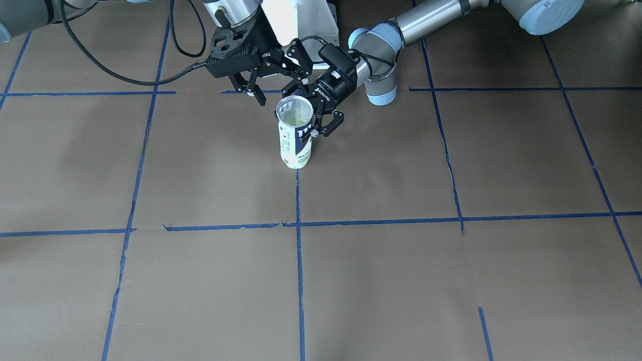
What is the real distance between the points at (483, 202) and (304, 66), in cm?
58.3
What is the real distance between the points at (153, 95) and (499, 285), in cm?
101.4
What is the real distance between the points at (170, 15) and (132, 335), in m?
0.920
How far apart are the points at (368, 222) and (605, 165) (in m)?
0.679
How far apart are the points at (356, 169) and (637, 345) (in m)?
0.723
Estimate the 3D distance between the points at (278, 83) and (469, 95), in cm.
56.0
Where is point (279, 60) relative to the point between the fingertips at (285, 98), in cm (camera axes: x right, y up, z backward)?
-0.2, 4.5, 8.1
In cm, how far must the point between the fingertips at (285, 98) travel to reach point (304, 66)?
9.4
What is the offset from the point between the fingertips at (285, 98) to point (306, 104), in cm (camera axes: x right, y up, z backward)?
3.6, 0.9, -9.1
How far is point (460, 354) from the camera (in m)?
0.728
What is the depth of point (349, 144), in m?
0.930
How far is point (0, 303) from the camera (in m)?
0.730
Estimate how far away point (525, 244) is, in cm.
84.2
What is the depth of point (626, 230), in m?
0.866
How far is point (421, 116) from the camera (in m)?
0.976
